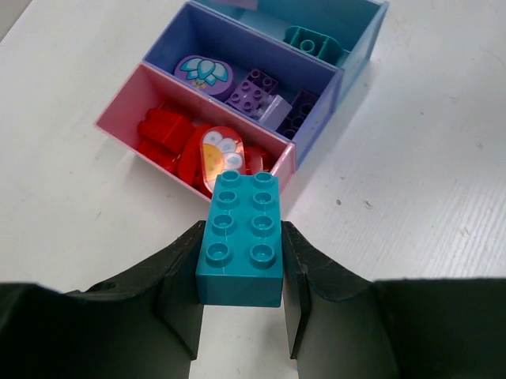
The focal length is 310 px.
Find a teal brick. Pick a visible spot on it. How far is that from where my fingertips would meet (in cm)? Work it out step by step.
Where the fingertips would meet: at (243, 227), depth ≈ 14.9 cm
Teal brick: at (239, 266), depth ≈ 11.4 cm
Ahead = object depth - fingertip depth = 11.4 - 14.9 = -3.5 cm
Right of the fingertips ≈ 0.0 cm
Down from the fingertips ≈ 1.0 cm
Straight-line distance = √(ahead² + right² + down²) = √((-3.5)² + 0.0² + 1.0²) = 3.6 cm
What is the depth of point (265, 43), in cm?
27.5
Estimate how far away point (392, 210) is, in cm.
29.0
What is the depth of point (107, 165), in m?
0.345
